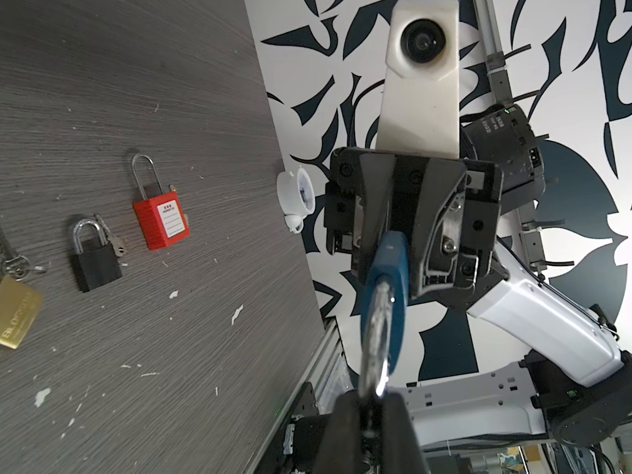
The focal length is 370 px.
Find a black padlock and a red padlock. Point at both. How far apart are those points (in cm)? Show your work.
Black padlock: pixel (96, 268), depth ≈ 28.3 cm
Red padlock: pixel (165, 225), depth ≈ 35.4 cm
Difference in the image plane ≈ 3.2 cm
Depth difference = 35.4 - 28.3 = 7.1 cm
Total distance = √(difference in the image plane² + depth difference²) = √(3.2² + 7.1²) = 7.8 cm
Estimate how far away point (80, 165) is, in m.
0.301
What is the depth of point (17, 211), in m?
0.249
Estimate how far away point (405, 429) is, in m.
0.077
